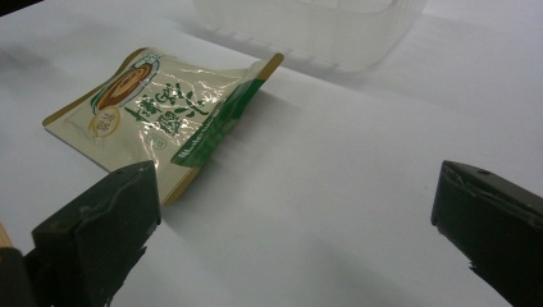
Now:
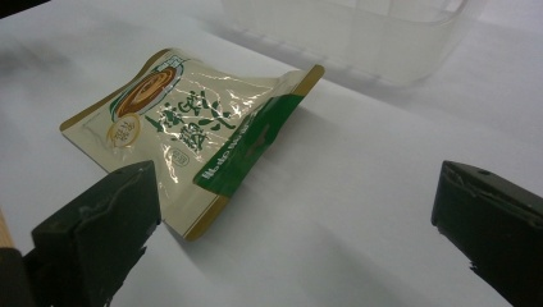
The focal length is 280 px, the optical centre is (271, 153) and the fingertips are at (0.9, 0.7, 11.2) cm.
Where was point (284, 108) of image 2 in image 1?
[248, 92]
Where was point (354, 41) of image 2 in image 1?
[312, 33]
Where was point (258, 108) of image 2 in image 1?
[227, 95]
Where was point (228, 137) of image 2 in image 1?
[202, 122]
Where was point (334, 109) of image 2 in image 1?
[296, 93]
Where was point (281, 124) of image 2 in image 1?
[244, 107]
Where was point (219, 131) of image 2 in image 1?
[193, 117]
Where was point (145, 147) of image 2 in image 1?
[125, 135]
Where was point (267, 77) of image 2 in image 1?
[235, 68]
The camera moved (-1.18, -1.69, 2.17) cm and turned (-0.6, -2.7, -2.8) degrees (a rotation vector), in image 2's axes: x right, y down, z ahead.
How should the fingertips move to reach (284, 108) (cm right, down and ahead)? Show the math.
In image 1: (248, 92)
Lens distortion: small
With the camera's turn undone = (248, 92) rotated by (0.6, 2.7, 2.8) degrees = (264, 88)
Shift in x = 264 - 284 = -20 px
Pixels from centre = 264 - 271 = -7 px
Depth = (focal length * move right - pixels from centre * move ahead) / shift = (280 * (-1.18) - (-7) * 2.17) / (-20) = (-330.4 - (-15.19)) / (-20) = -315.21 / (-20) = 15.8 cm
Right of the camera = (x - centre x) * depth / focal length = (284 - 271) * 15.8 / 280 = 0.7 cm
Down from the camera = (y - centre y) * depth / focal length = (108 - 153) * 15.8 / 280 = -2.5 cm
From the fingertips = (right, down, depth) - fingertips = (0.7, -2.5, 15.8) - (0.9, 0.7, 11.2) = (-0.2, -3.2, 4.6) cm
Between the fingers? no
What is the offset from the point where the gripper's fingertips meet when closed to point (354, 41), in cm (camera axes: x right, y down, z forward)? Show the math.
In image 1: (312, 33)
Lens distortion: small
With the camera's turn undone = (312, 33) rotated by (0.6, 2.7, 2.8) degrees = (332, 31)
Shift in x = 332 - 354 = -22 px
Pixels from centre = 332 - 271 = 61 px
Depth = (focal length * move right - pixels from centre * move ahead) / shift = (280 * (-1.18) - 61 * 2.17) / (-22) = (-330.4 - 132.37) / (-22) = -462.77 / (-22) = 21.0 cm
Right of the camera = (x - centre x) * depth / focal length = (354 - 271) * 21.0 / 280 = 6.2 cm
Down from the camera = (y - centre y) * depth / focal length = (41 - 153) * 21.0 / 280 = -8.4 cm
From the fingertips = (right, down, depth) - fingertips = (6.2, -8.4, 21.0) - (0.9, 0.7, 11.2) = (5.3, -9.1, 9.8) cm
Between the fingers? no
